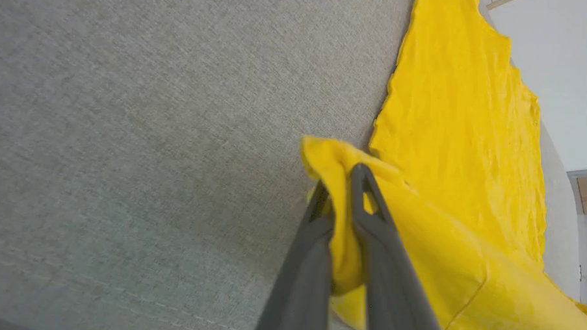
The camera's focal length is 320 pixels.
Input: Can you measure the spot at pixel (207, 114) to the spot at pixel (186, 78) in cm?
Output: 1.8
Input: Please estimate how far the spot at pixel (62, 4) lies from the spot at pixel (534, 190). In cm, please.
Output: 48.3
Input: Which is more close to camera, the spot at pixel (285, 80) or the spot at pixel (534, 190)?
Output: spot at pixel (285, 80)
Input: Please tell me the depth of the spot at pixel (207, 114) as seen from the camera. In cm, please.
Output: 15.1
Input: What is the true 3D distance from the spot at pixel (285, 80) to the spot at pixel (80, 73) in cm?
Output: 8.9
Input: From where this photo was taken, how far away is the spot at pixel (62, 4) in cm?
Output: 12.3
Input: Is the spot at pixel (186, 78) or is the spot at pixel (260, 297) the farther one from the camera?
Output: spot at pixel (260, 297)
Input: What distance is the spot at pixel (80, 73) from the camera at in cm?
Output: 12.7
